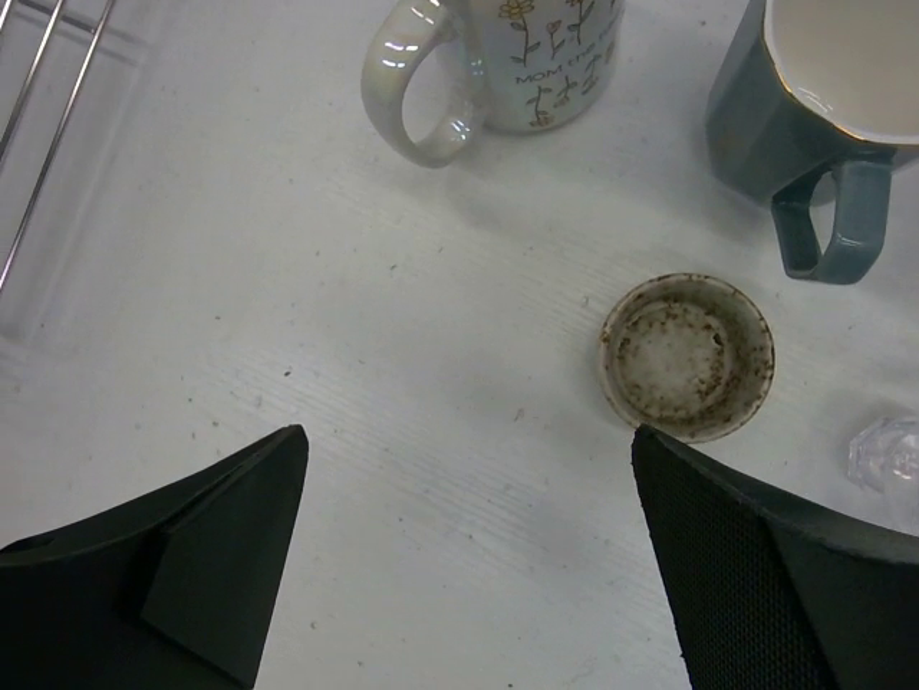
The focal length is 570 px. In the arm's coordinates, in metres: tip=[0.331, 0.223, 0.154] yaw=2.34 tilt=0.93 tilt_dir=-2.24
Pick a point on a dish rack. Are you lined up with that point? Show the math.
Dish rack: at (88, 28)
Where the gripper would land, going straight down: (517, 401)
Gap right in the picture ≈ -0.254 m
Gap up in the picture ≈ 0.221 m
Picture right, in the arm's axes = (cos(yaw), sin(yaw)) = (cos(2.34), sin(2.34)) = (-0.696, 0.718)
Picture up, in the arm's axes = (-sin(yaw), cos(yaw)) = (-0.718, -0.696)
Move = gap right · picture right + gap up · picture up = -0.254 · (-0.696, 0.718) + 0.221 · (-0.718, -0.696) = (0.018, -0.336) m
Goal = tip + move = (0.331, 0.223) + (0.018, -0.336) = (0.349, -0.113) m
Distance to move = √(0.018² + (-0.336)²) = 0.336 m
Lined up (within 0.02 m)? 0.336 ≥ 0.02, so no
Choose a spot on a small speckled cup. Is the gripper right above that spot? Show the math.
Small speckled cup: at (687, 351)
Where the gripper would land, going straight down: (517, 401)
Gap right in the picture ≈ 0.081 m
Gap up in the picture ≈ 0.025 m
Picture right, in the arm's axes = (cos(yaw), sin(yaw)) = (cos(2.34), sin(2.34)) = (-0.696, 0.718)
Picture up, in the arm's axes = (-sin(yaw), cos(yaw)) = (-0.718, -0.696)
Move = gap right · picture right + gap up · picture up = 0.081 · (-0.696, 0.718) + 0.025 · (-0.718, -0.696) = (-0.074, 0.041) m
Goal = tip + move = (0.331, 0.223) + (-0.074, 0.041) = (0.257, 0.264) m
Distance to move = √((-0.074)² + 0.041²) = 0.085 m
Lined up (within 0.02 m)? 0.085 ≥ 0.02, so no
